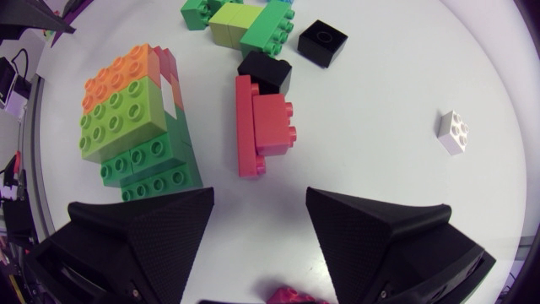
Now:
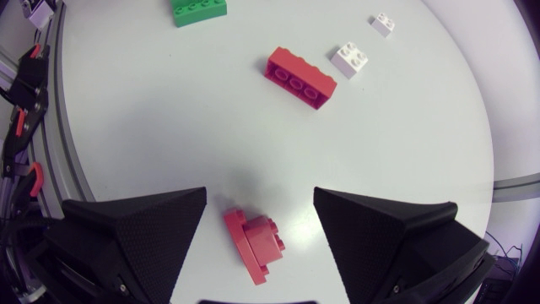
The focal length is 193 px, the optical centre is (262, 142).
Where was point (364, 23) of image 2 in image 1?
[429, 138]
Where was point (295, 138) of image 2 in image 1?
out of view
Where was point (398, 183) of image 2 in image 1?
out of view
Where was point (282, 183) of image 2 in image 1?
out of view
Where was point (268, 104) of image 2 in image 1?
out of view
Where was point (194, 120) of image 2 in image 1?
out of view
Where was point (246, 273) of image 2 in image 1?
out of view
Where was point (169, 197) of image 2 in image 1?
on the gripper
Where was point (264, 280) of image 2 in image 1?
out of view
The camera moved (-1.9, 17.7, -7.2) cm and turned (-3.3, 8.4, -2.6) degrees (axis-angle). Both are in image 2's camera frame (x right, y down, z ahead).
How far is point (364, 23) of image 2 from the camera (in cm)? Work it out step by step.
In image 1: (429, 138)
Lens distortion: too large to triangulate
Depth by eye ≈ 22.3 cm
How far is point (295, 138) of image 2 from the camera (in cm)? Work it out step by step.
In image 1: out of view, so can't triangulate
Depth by eye ≈ 17.5 cm
